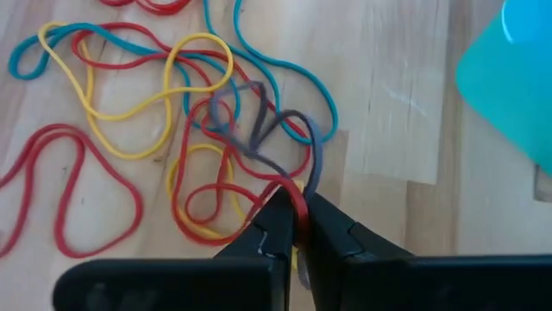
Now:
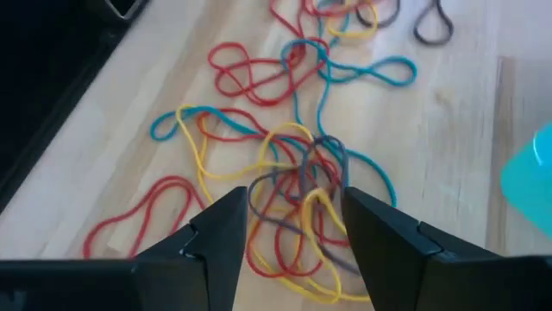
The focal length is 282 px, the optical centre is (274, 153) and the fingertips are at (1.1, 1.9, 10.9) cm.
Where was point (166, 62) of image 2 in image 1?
out of view
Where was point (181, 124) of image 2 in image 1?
[51, 53]
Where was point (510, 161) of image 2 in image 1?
[468, 50]
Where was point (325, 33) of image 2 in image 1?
out of view
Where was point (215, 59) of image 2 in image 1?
out of view
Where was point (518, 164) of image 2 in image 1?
[479, 51]
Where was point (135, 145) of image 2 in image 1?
out of view
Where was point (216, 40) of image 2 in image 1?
out of view
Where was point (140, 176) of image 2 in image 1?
[9, 131]
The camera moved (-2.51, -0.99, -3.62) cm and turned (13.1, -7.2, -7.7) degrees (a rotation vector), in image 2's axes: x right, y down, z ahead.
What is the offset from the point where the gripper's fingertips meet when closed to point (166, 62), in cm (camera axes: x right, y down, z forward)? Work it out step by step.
Match in image 1: out of view, so can't triangulate
Depth ≈ 24.8 cm
Right of the camera = (x − centre x) × depth ÷ focal length = (166 − 274) × 24.8 ÷ 282 = -9.5 cm
Down from the camera = (y − centre y) × depth ÷ focal length = (62 − 153) × 24.8 ÷ 282 = -8.0 cm
From the fingertips = (right, down, depth) − fingertips = (-9.5, -8.0, 24.8) − (1.1, 1.9, 10.9) = (-10.6, -9.9, 13.9) cm
Between the fingers? no
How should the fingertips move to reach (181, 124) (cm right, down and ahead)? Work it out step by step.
Match in image 1: (51, 53)
Lens distortion: small
With the camera's turn undone = (51, 53) rotated by (-13.1, 7.2, 7.7) degrees = (123, 104)
Parallax in x = 123 − 181 = -58 px
Pixels from centre = 123 − 274 = -151 px
Depth = (focal length × move right − pixels from centre × move ahead) ÷ parallax = (282 × (-2.51) − (-151) × (-3.62)) ÷ (-58) = (-707.82 − 546.62) ÷ (-58) = -1254.44 ÷ (-58) = 21.6 cm
Right of the camera = (x − centre x) × depth ÷ focal length = (181 − 274) × 21.6 ÷ 282 = -7.1 cm
Down from the camera = (y − centre y) × depth ÷ focal length = (124 − 153) × 21.6 ÷ 282 = -2.2 cm
From the fingertips = (right, down, depth) − fingertips = (-7.1, -2.2, 21.6) − (1.1, 1.9, 10.9) = (-8.2, -4.1, 10.7) cm
Between the fingers? no
